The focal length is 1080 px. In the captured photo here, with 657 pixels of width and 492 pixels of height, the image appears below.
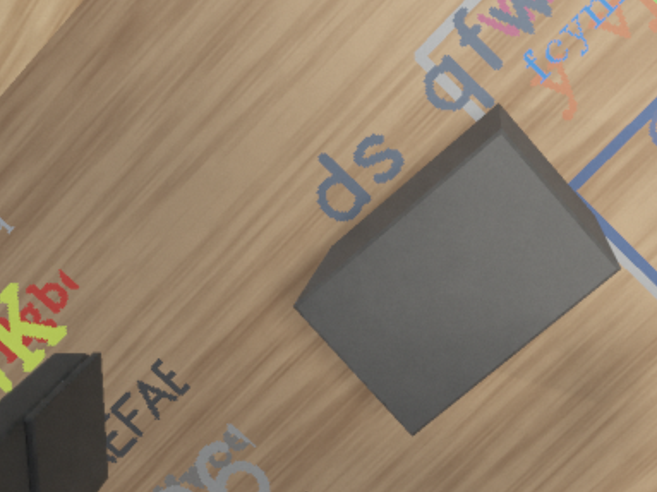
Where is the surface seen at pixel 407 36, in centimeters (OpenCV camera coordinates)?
(2.1, -5.4, 28.0)

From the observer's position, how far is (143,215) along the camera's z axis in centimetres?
30.1

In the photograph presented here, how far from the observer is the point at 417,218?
0.746 ft

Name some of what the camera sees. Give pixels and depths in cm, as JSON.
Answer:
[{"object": "block", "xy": [457, 271], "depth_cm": 22.9}]

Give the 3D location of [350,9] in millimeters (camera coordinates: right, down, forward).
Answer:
(6, -61, 280)

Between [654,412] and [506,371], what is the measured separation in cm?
4.3

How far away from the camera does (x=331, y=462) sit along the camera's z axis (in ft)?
1.013

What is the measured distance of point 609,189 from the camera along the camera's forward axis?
281mm

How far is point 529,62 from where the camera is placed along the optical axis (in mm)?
277

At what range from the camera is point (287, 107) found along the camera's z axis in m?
0.288

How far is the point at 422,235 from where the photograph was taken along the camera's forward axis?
0.228 metres

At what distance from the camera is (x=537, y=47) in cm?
27.5
